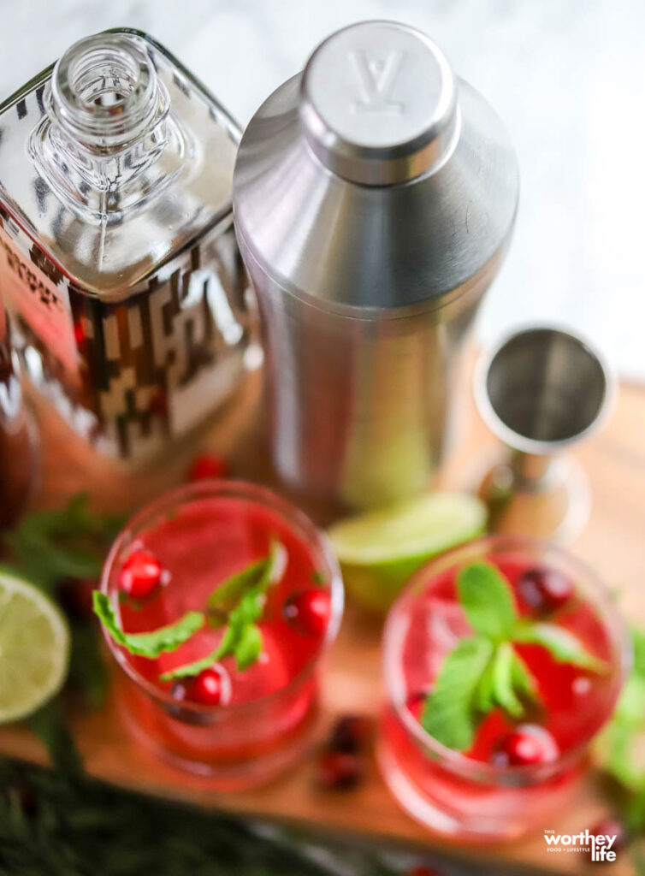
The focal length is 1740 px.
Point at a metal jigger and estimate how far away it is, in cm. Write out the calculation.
Pixel: (539, 429)
Edges: (535, 534), (546, 327)
Size in the image = √((546 - 535)² + (534 - 327)²) = 207 px
Physical size ≈ 7.9 cm
Distance = focal length × physical size / size in the image = 1740 × 7.9 / 207 = 66.4 cm
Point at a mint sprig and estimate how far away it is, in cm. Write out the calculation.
Pixel: (217, 613)
Edges: (127, 648), (282, 575)
Size in the image = √((282 - 127)² + (648 - 575)²) = 171 px
Physical size ≈ 6.0 cm
Distance = focal length × physical size / size in the image = 1740 × 6.0 / 171 = 61.1 cm
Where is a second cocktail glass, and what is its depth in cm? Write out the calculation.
Pixel: (283, 625)
Edges: (222, 481), (230, 789)
Size in the image = √((230 - 222)² + (789 - 481)²) = 308 px
Physical size ≈ 11.1 cm
Distance = focal length × physical size / size in the image = 1740 × 11.1 / 308 = 62.7 cm
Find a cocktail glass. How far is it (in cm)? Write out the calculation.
Pixel: (562, 691)
Edges: (452, 836), (541, 541)
Size in the image = √((541 - 452)² + (836 - 541)²) = 308 px
Physical size ≈ 11.3 cm
Distance = focal length × physical size / size in the image = 1740 × 11.3 / 308 = 63.8 cm
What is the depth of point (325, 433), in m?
0.622
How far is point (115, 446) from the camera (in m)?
0.645
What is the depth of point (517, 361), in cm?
66.1
